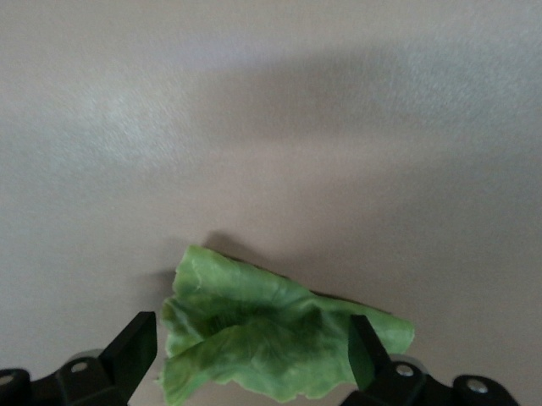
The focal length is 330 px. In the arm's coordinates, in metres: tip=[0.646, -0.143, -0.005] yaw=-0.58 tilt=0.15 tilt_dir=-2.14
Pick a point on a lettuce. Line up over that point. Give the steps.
Lettuce: pixel (271, 338)
Spot straight below the gripper: (253, 330)
Offset right in the picture ≈ 0.009 m
Offset up in the picture ≈ 0.007 m (as if seen from straight overhead; perspective puts the point's pixel below the landing spot)
Picture right, in the arm's axes = (cos(yaw), sin(yaw)) = (cos(-0.58), sin(-0.58)) = (0.836, -0.548)
Picture up, in the arm's axes = (-sin(yaw), cos(yaw)) = (0.548, 0.836)
Move = offset right · picture right + offset up · picture up = 0.009 · (0.836, -0.548) + 0.007 · (0.548, 0.836) = (0.011, 0.001) m
Target = tip + move = (0.646, -0.143) + (0.011, 0.001) = (0.657, -0.142) m
Distance to move = √(0.011² + 0.001²) = 0.011 m
Lined up to begin with (within 0.02 m)? 0.011 < 0.02, so yes
